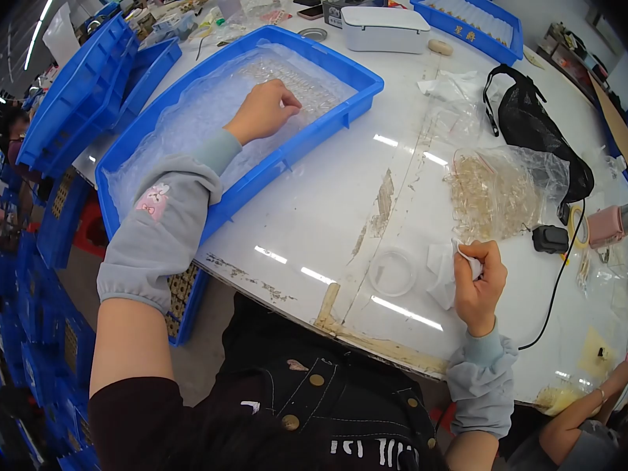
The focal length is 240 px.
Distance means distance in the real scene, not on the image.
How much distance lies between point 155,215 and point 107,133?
0.565 metres

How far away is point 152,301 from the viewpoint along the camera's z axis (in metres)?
0.198

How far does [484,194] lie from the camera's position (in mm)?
333

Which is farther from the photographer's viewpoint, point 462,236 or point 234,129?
point 462,236

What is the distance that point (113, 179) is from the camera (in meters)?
0.414

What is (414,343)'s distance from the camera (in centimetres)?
31.4

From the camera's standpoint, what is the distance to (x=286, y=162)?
341 millimetres

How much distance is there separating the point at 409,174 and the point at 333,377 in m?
0.318

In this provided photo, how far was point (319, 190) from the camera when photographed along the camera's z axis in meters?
0.378

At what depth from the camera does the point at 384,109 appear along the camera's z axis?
0.398 meters

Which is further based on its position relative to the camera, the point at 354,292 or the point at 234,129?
the point at 354,292

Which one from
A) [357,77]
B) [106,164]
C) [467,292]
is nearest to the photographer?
[467,292]

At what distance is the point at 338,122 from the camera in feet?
1.164

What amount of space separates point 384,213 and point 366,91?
0.200m

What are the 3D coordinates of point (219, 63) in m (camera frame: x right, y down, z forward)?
(-0.218, -0.403, 0.424)

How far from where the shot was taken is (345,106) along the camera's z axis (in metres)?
0.325

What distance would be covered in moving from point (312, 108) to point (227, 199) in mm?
232

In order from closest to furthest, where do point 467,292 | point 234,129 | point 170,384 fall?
point 170,384 < point 467,292 < point 234,129

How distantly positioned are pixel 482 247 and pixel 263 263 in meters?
0.303

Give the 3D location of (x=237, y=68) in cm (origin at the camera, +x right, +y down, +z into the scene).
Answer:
(-18.2, -40.6, 45.8)

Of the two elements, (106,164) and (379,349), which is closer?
(379,349)

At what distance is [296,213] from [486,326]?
0.322 m

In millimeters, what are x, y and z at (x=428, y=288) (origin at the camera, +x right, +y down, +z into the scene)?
(170, 77, 324)
